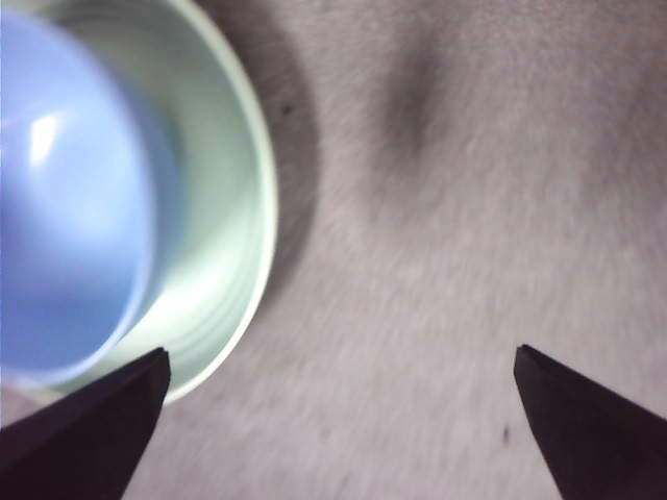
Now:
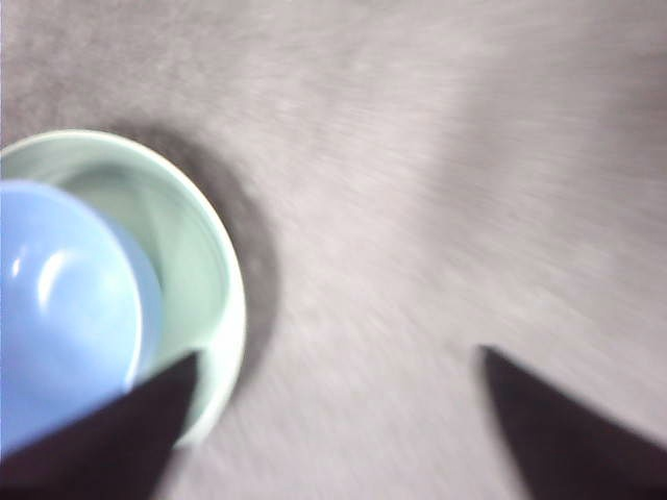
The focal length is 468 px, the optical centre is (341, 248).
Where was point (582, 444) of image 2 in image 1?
on the gripper
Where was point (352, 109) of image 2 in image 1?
out of view
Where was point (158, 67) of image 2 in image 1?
out of view
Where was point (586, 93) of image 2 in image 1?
out of view
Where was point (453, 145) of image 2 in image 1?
out of view
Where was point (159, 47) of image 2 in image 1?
out of view
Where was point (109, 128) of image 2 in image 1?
out of view
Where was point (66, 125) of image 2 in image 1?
out of view
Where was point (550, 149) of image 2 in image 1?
out of view
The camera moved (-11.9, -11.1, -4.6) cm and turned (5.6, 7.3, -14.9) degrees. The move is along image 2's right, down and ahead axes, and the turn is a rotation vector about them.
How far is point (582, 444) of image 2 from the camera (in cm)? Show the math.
Same point in image 1: it moves with the camera, so can't triangulate
Depth ≈ 7.6 cm
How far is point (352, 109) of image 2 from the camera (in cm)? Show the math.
Same point in image 1: out of view, so can't triangulate
Depth ≈ 25.6 cm
